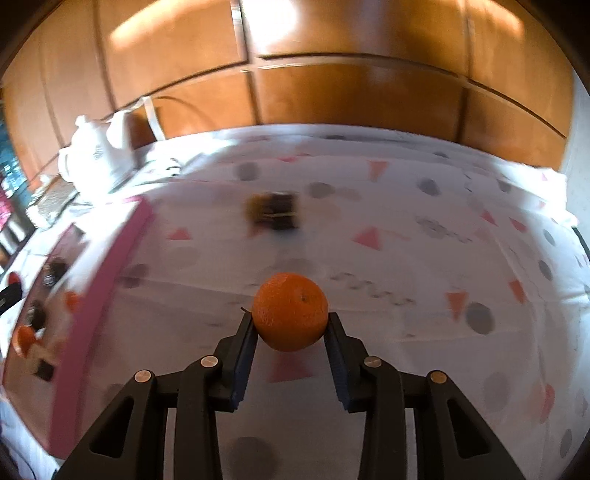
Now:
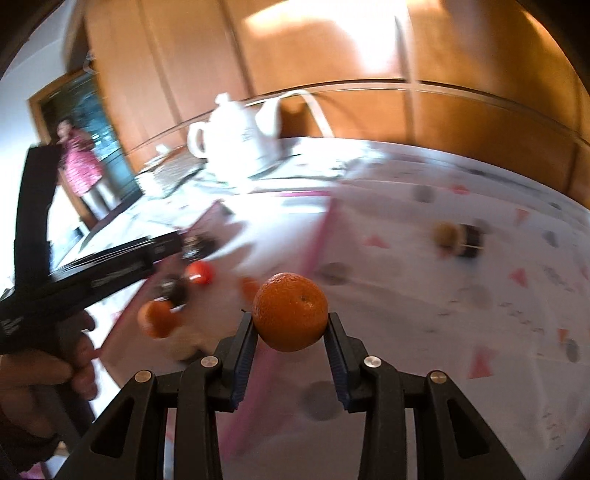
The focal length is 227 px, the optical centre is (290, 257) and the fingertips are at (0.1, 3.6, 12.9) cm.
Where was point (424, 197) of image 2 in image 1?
[249, 174]
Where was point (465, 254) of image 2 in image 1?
[281, 226]
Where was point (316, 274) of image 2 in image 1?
[120, 279]
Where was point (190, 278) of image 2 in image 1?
[49, 302]
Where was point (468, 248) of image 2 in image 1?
[275, 218]
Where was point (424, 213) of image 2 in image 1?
[242, 192]
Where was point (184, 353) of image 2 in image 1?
[34, 367]
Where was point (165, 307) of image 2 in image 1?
[29, 331]
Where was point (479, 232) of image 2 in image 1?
[293, 196]
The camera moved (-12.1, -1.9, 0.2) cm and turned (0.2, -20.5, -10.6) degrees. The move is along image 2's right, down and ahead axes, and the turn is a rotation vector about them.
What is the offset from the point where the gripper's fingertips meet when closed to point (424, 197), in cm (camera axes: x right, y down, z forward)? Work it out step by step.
In image 1: (249, 174)
Lens distortion: too large to triangulate
Depth by eye ≈ 26.7 cm
Right of the camera ≈ 18.7 cm
Down from the camera ≈ -8.4 cm
Offset = (right, down, depth) - fingertips = (18.7, -8.4, 26.7) - (0.1, 3.6, 12.9) = (18.6, -12.0, 13.8) cm
Between the fingers? no
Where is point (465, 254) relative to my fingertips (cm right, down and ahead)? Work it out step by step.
In image 1: (281, 226)
Lens distortion: too large to triangulate
Depth by eye ≈ 18.8 cm
Right of the camera ≈ 18.6 cm
Down from the camera ≈ -0.3 cm
Offset = (right, down, depth) - fingertips = (18.6, -0.3, 18.8) - (0.1, 3.6, 12.9) = (18.5, -3.9, 5.9) cm
Between the fingers? no
